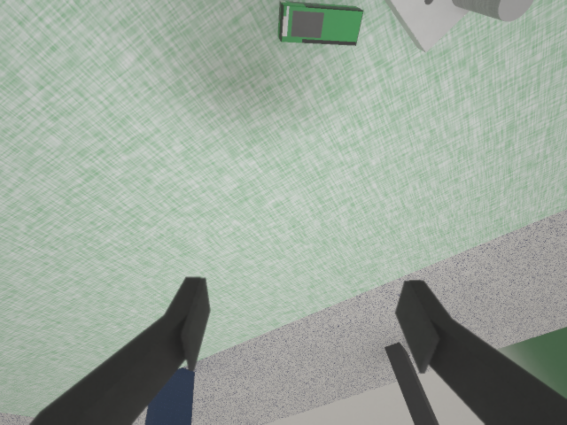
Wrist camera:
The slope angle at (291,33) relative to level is 0°.
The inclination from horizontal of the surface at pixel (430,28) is 0°.
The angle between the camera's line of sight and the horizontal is 47°.
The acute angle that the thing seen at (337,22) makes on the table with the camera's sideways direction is 5°.
